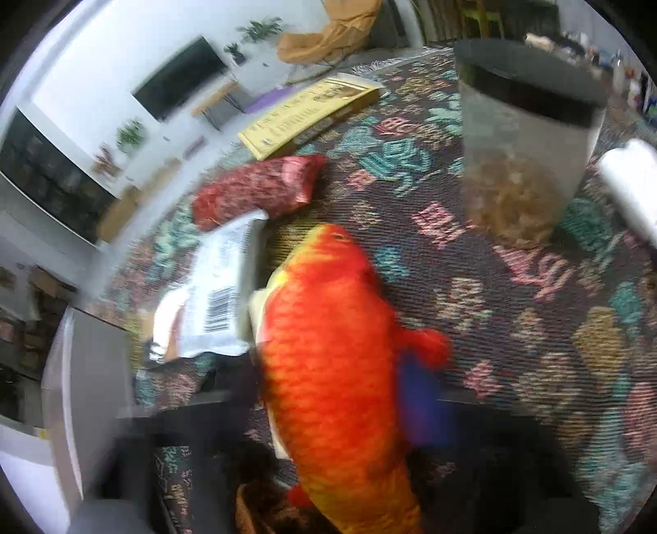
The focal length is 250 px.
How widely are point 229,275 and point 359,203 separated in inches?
4.91

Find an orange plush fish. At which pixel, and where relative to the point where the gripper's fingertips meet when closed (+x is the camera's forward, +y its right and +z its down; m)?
(329, 348), offset (-0.028, -0.001, -0.007)

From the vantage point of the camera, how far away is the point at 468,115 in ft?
0.36

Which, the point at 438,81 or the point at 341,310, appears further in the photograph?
the point at 438,81

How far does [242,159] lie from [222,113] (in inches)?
89.47

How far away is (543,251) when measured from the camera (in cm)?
13.8

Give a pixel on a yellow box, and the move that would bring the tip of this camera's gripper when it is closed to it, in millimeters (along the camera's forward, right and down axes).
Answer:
[308,110], offset (159, -32, -272)

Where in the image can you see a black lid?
[531,74]

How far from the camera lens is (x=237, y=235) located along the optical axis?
202 millimetres

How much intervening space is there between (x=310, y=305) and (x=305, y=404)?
1.70 inches

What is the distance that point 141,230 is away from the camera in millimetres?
1660

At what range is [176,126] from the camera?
5.885 ft

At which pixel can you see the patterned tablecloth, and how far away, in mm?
(513, 287), 140 mm

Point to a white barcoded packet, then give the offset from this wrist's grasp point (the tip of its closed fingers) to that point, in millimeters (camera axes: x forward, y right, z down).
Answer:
[218,287], offset (52, -88, -31)

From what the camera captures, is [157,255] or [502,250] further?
[157,255]

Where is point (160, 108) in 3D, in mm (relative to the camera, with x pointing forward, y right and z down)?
(1625, -1710, -1736)

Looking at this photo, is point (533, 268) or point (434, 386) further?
point (533, 268)

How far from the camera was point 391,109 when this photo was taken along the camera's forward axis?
0.856 feet

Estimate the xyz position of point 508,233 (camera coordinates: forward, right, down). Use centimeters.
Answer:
(15.3, 13.1, -3.7)

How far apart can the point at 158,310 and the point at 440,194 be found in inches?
12.55

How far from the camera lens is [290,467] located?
0.14 metres

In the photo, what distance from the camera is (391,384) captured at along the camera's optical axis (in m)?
0.10

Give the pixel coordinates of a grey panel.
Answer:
(91, 369)
